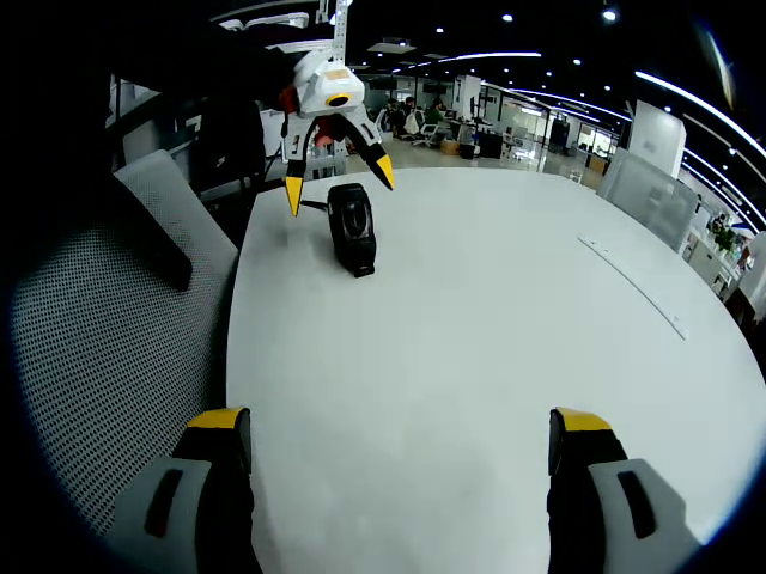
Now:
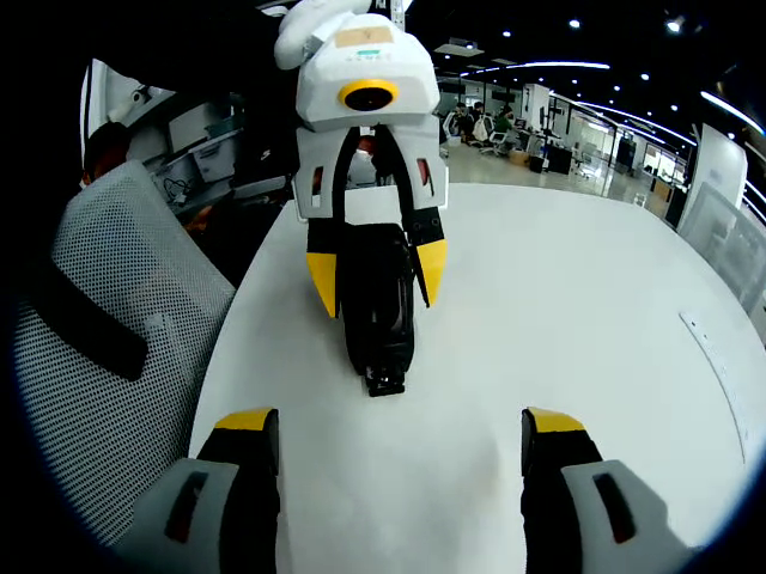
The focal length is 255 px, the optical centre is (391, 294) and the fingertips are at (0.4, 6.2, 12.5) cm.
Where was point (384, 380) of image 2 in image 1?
[362, 268]
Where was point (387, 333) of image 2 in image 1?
[359, 239]
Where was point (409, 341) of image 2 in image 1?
[373, 241]
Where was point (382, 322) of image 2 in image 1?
[353, 233]
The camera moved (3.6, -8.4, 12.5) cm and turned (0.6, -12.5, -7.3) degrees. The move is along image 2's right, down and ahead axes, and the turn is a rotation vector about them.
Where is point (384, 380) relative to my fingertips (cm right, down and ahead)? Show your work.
Same point in image 1: (362, 268)
Lens distortion: small
Without the rotation = (362, 268) rotated by (-0.6, 12.5, 7.3) degrees = (421, 271)
Disparity in y = 271 − 380 = -109 px
Pixels from centre = 271 − 294 = -23 px
Depth = (focal length × move down − pixels from centre × move ahead) ÷ disparity = (255 × (-8.4) − (-23) × 12.5) ÷ (-109) = (-2142 − (-287.5)) ÷ (-109) = -1854.5 ÷ (-109) = 17.0 cm
Right of the camera ≈ -0.5 cm
Down from the camera ≈ 6.0 cm
Offset = (right, down, depth) − fingertips = (-0.5, 6.0, 17.0) − (0.4, 6.2, 12.5) = (-0.9, -0.2, 4.5) cm
Is that point where the fingertips would close? no
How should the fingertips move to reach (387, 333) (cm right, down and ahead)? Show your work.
Same point in image 1: (359, 239)
Lens distortion: small
Without the rotation = (359, 239) rotated by (-0.6, 12.5, 7.3) degrees = (422, 242)
Disparity in y = 242 − 333 = -91 px
Pixels from centre = 242 − 294 = -52 px
Depth = (focal length × move down − pixels from centre × move ahead) ÷ disparity = (255 × (-8.4) − (-52) × 12.5) ÷ (-91) = (-2142 − (-650)) ÷ (-91) = -1492 ÷ (-91) = 16.4 cm
Right of the camera = (x − centre x) × depth ÷ focal length = (387 − 391) × 16.4 ÷ 255 = -0.3 cm
Down from the camera = (y − centre y) × depth ÷ focal length = (333 − 294) × 16.4 ÷ 255 = 2.5 cm
Offset = (right, down, depth) − fingertips = (-0.3, 2.5, 16.4) − (0.4, 6.2, 12.5) = (-0.7, -3.7, 3.9) cm
Is that point where the fingertips would close? no
